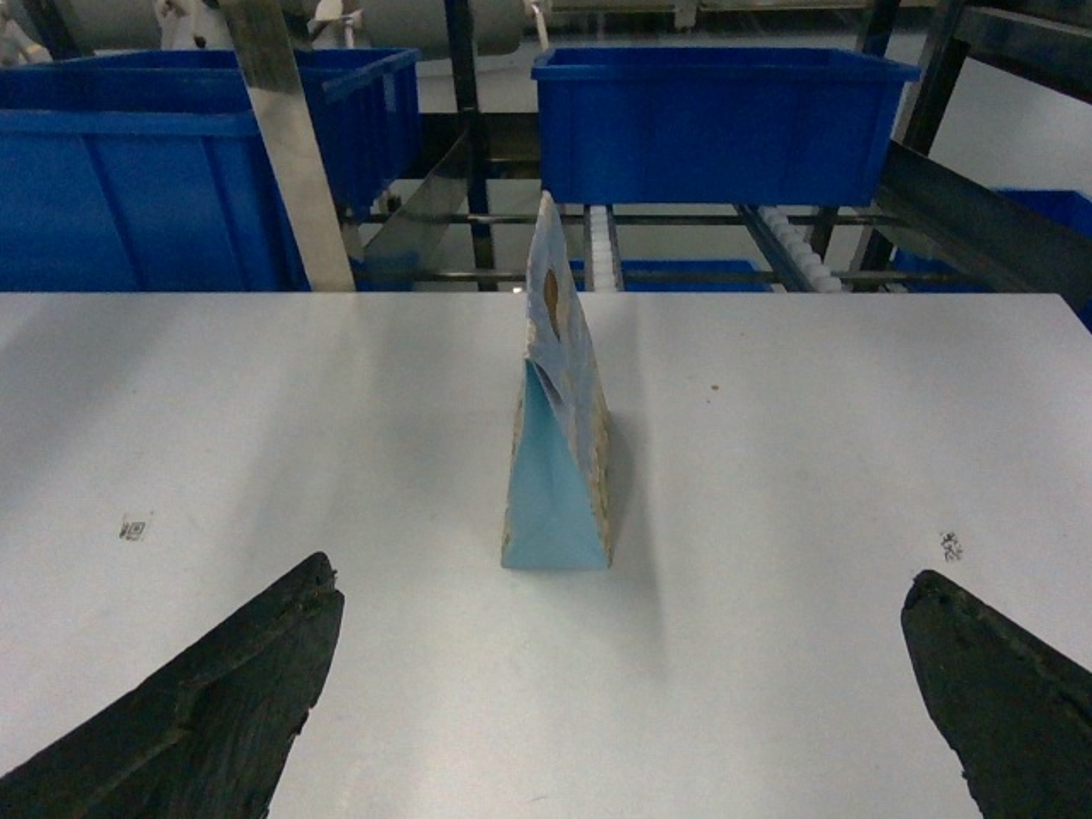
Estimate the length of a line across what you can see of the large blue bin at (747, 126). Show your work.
Actual size ≈ 43.1 cm
Edges: (541, 126), (891, 126)
Size in pixels = 891 − 541 = 350 px
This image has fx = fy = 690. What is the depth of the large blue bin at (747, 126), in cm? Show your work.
Distance from the camera = focal length × actual size / size in pixels = 690 × 43.1 / 350 = 85.0 cm
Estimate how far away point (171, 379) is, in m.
0.484
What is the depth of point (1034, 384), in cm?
46.1
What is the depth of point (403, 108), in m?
1.012
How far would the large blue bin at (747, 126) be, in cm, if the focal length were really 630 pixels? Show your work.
Distance from the camera = focal length × actual size / size in pixels = 630 × 43.1 / 350 = 77.6 cm
